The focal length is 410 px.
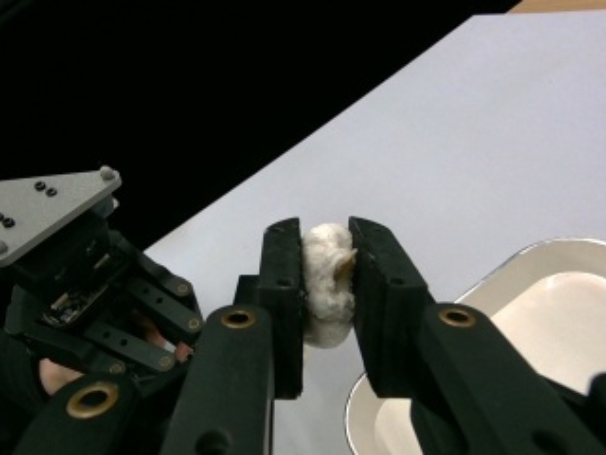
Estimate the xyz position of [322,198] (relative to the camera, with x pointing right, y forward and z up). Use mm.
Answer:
(19, 397, 28)

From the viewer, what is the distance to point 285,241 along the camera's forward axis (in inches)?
3.73

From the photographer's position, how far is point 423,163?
13.92 inches

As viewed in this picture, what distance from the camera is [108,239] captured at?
7.38 inches

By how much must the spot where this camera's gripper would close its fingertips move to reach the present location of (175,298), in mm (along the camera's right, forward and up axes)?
(-69, 91, -29)

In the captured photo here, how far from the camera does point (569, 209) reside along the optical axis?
0.809 feet

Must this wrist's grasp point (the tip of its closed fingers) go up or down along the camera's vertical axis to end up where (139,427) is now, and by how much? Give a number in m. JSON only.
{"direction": "down", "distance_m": 0.022}

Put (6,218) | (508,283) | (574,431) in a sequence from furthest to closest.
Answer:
(508,283) → (6,218) → (574,431)

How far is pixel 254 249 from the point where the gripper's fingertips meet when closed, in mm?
285

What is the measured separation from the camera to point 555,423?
4.9 centimetres

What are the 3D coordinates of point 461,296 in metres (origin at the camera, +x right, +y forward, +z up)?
(0.088, 0.233, -0.039)

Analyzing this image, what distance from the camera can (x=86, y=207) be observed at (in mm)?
165

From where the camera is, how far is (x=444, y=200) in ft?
1.010

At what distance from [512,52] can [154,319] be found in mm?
418

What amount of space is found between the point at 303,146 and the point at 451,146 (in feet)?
0.668

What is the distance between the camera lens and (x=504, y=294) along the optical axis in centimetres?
22.4

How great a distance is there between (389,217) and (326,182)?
4.16 inches

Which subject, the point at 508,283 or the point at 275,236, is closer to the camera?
the point at 275,236

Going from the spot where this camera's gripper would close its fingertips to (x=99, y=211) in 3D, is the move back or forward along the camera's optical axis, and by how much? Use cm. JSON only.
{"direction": "forward", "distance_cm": 6.4}

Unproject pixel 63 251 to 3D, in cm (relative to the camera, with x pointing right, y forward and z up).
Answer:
(-9.9, 16.6, -1.0)

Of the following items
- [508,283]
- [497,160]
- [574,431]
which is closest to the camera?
[574,431]

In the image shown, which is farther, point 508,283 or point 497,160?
point 497,160

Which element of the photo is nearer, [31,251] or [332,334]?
[332,334]

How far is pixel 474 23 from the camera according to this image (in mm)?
521

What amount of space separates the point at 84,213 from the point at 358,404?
6.13 inches

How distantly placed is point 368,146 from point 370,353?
0.361 metres

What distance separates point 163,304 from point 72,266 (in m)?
0.046
